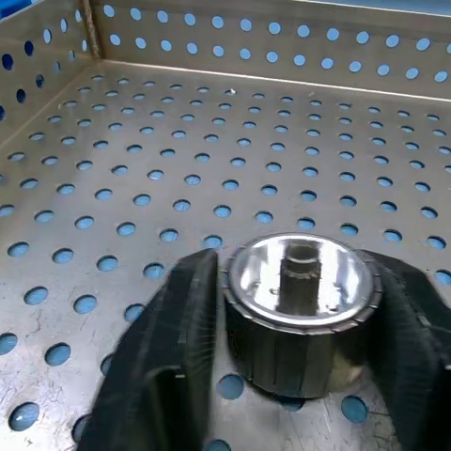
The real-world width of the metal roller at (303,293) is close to 1.2 in.
